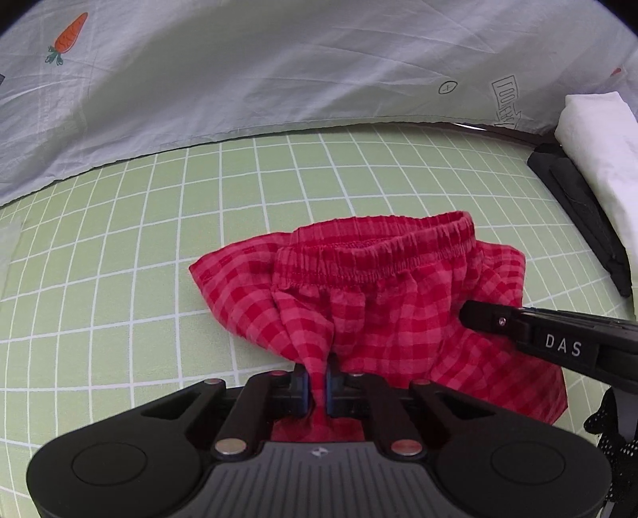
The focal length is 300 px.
how far away is pixel (280, 358) from pixel (509, 129)
a) 0.107 m
b) 0.049 m
c) 0.504 m
d) 0.232 m
c
Of pixel (436, 198) and pixel (509, 129), which one is farther from the camera?
a) pixel (509, 129)
b) pixel (436, 198)
a
Work out how far pixel (132, 75) is from the camera's viewpoint.
a) 0.895 m
b) 0.430 m
c) 0.206 m
c
Checking: how far is pixel (299, 408) from pixel (253, 75)?
a) 0.476 m
b) 0.214 m
c) 0.319 m
c
